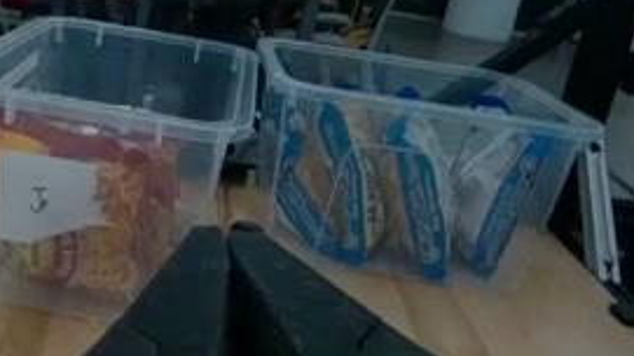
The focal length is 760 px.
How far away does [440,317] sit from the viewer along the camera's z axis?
0.607 metres

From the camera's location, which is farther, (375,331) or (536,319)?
(536,319)

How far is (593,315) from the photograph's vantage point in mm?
673

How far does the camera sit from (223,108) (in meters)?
0.660

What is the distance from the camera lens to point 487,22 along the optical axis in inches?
211.31

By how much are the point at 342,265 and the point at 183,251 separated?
55.5cm

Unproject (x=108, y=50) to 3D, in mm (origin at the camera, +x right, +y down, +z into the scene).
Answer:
(-177, -108, 623)

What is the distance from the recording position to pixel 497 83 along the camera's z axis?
75.5cm

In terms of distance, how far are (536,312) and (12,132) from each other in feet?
1.433

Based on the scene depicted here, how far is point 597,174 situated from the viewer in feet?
2.578

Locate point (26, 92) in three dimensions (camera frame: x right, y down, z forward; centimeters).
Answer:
(-16.7, -4.9, 41.4)

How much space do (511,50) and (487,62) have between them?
2.4 cm

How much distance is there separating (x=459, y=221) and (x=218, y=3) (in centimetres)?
25.8

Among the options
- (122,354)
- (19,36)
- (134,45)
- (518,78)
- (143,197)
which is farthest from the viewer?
(518,78)

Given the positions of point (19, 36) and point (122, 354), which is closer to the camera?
point (122, 354)

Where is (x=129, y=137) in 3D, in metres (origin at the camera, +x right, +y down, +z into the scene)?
(-0.109, -0.024, 0.430)

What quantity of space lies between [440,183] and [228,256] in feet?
1.761

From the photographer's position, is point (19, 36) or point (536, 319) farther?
point (536, 319)

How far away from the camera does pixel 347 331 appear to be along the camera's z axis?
0.076m

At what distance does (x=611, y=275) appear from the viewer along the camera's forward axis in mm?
751

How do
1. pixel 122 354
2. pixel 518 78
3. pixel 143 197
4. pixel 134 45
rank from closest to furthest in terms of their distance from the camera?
pixel 122 354
pixel 143 197
pixel 134 45
pixel 518 78

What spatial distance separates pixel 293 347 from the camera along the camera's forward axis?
0.073 metres

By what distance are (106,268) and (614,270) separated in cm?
48.8
